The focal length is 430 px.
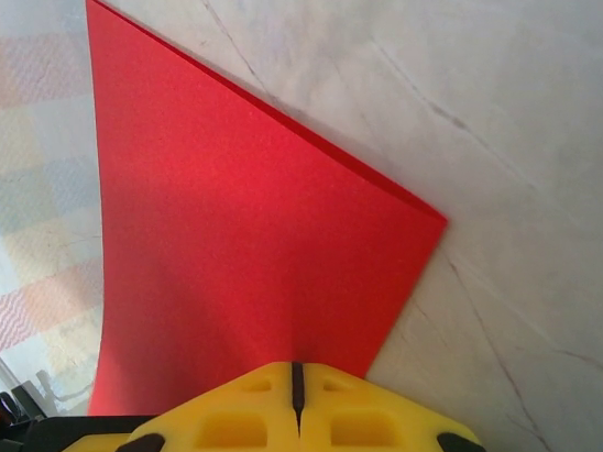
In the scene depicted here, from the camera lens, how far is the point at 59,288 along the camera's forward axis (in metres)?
0.21

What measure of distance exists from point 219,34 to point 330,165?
31 mm

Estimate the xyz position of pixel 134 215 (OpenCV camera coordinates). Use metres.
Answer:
(-0.048, -0.003, 0.122)

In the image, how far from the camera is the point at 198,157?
0.09 m

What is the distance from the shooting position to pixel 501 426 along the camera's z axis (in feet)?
0.21

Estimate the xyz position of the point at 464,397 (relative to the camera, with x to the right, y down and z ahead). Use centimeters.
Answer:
(2.6, 2.7, 6.8)

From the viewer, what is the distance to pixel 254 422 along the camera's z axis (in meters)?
0.07

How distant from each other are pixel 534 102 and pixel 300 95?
33 millimetres

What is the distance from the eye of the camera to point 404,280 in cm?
6.6

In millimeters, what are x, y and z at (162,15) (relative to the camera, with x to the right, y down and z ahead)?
(-27, -41, 83)

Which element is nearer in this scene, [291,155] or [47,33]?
[291,155]

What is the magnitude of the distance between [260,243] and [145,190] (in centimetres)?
4.2

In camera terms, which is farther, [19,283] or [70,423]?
[19,283]

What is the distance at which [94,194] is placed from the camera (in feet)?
0.45

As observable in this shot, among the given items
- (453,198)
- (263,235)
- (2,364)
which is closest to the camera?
(453,198)

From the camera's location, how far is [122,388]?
0.610ft

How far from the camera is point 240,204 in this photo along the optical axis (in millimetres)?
87

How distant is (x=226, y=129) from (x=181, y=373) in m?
0.10

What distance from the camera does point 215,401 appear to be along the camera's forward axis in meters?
0.07

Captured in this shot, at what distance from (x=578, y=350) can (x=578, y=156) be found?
0.96 inches

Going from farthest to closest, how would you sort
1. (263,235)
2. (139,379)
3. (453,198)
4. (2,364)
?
(2,364)
(139,379)
(263,235)
(453,198)

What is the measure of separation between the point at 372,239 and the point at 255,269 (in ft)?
0.11

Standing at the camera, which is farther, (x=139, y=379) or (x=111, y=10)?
(x=139, y=379)
